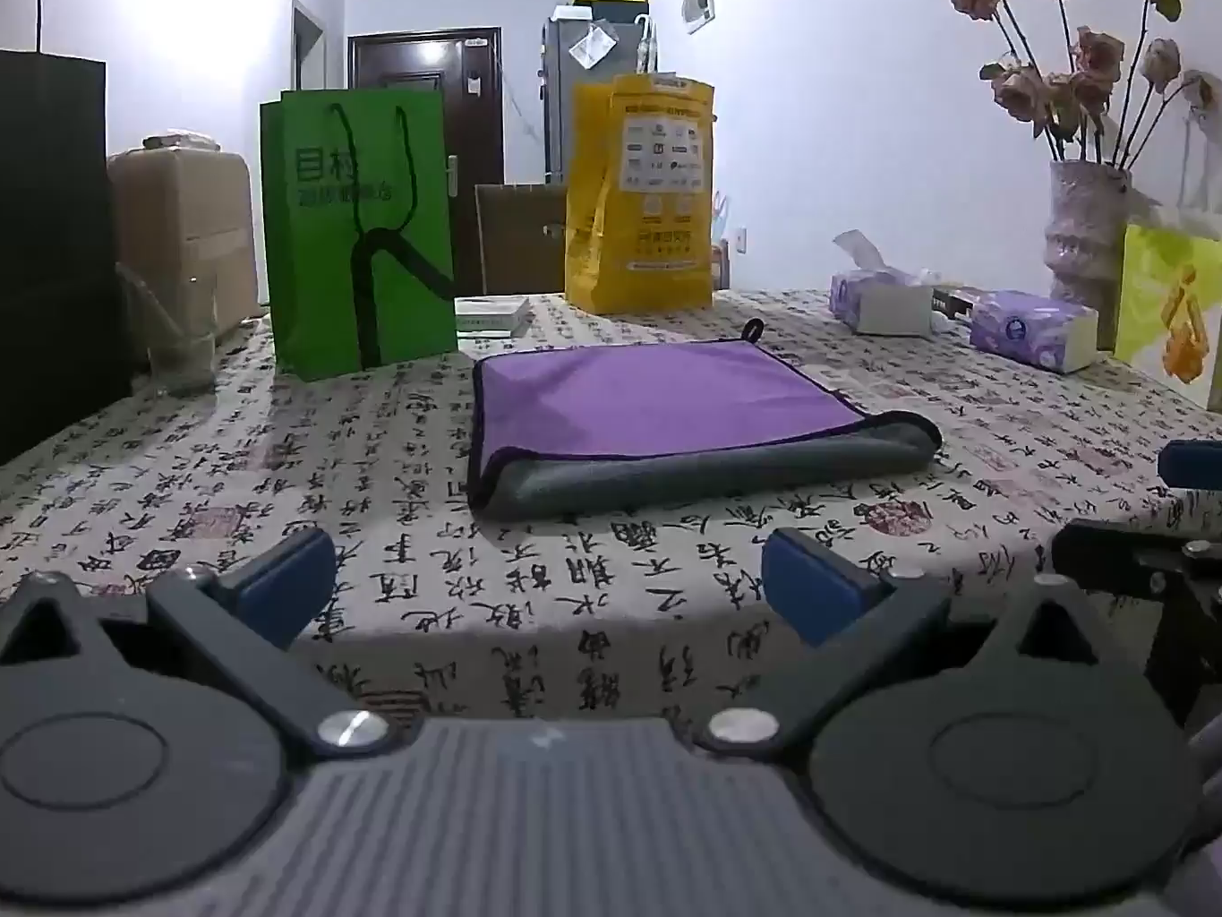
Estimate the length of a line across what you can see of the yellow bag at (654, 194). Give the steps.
True span: about 19.5 cm
Edges: (567, 194), (711, 194)
Apparent span = 711 - 567 = 144 px
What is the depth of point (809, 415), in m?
0.470
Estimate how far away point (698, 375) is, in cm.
56.9
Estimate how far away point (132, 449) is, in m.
0.429
